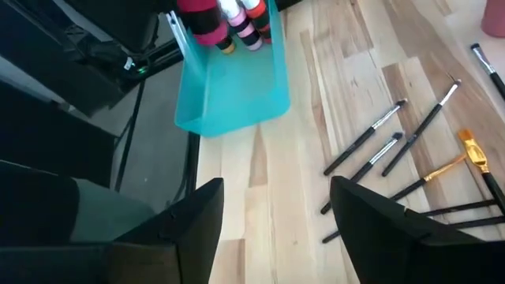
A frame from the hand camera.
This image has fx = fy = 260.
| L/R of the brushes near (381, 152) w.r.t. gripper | Right. |
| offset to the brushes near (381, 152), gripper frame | 13.4 cm to the right, 6.1 cm down and 18.2 cm forward. |
